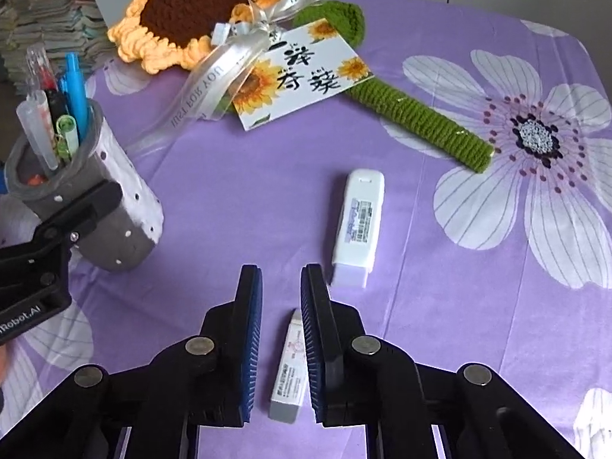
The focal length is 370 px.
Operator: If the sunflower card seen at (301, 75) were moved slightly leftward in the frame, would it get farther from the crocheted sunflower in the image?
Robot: no
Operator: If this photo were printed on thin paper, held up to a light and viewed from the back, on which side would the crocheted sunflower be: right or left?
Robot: right
